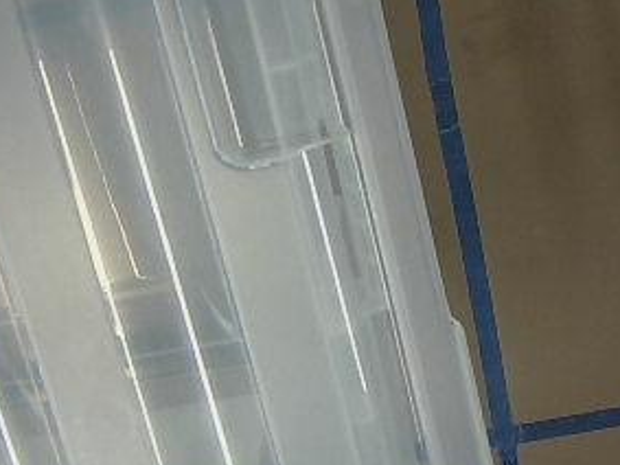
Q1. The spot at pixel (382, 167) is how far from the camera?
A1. 29.2 centimeters

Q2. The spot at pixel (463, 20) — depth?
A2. 43.8 centimeters

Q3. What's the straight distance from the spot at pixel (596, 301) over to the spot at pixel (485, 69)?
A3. 12.2 centimeters

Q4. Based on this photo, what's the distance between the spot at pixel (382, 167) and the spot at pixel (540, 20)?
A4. 17.9 centimeters

